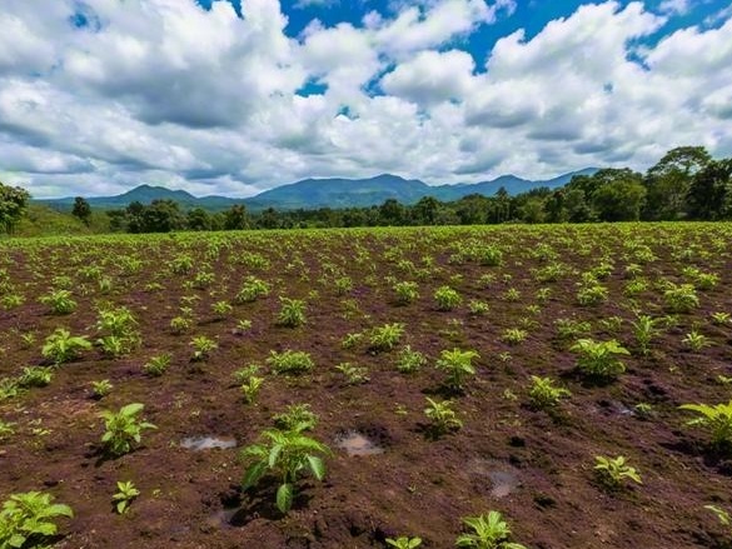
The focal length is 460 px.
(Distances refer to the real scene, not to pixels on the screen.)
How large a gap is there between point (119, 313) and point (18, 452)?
511cm

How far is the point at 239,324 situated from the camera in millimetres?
9886

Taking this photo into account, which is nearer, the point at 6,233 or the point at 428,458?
the point at 428,458

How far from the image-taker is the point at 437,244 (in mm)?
20829

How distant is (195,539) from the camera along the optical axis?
407 cm

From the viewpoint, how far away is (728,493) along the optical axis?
177 inches

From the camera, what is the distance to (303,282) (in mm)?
14254

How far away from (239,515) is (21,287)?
13979 mm

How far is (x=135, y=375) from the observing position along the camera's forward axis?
24.9 feet

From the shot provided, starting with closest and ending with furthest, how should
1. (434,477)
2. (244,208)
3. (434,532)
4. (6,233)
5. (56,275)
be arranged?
(434,532), (434,477), (56,275), (6,233), (244,208)

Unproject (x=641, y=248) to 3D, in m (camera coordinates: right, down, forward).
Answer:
(10.24, -0.97, 17.14)

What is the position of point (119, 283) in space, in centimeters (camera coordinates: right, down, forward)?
(-766, 27, 1449)

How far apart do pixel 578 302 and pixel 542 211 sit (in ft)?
209

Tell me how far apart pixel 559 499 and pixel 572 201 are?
70.0 meters

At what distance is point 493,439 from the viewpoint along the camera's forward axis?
18.2 feet

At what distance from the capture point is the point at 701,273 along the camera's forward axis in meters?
13.2

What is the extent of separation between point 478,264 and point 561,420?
34.3 ft

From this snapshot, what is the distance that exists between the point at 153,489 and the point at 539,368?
5693mm

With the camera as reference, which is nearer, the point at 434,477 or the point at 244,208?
the point at 434,477

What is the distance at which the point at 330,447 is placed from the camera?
5.46 m

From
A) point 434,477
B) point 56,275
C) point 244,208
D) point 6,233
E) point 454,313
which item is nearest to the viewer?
point 434,477

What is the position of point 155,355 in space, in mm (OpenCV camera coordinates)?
(-3792, 1470, 8404)
